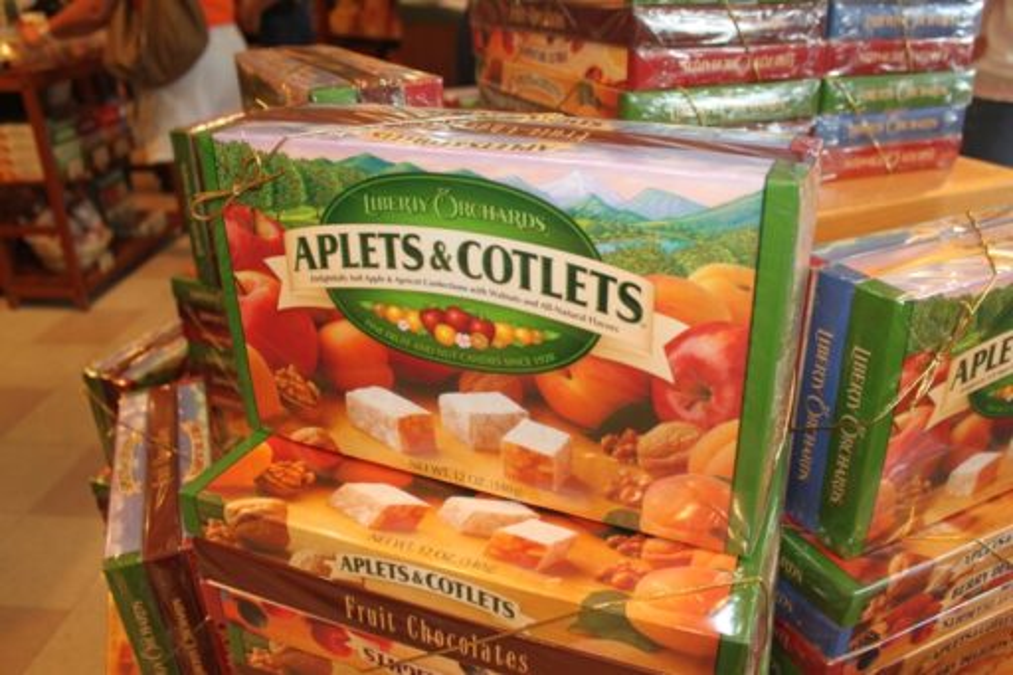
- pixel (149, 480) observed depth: 0.71 m
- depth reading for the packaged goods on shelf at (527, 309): 0.53 m
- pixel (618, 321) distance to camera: 0.51 m
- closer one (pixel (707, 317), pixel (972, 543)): pixel (707, 317)
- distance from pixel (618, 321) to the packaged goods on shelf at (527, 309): 0.04 m
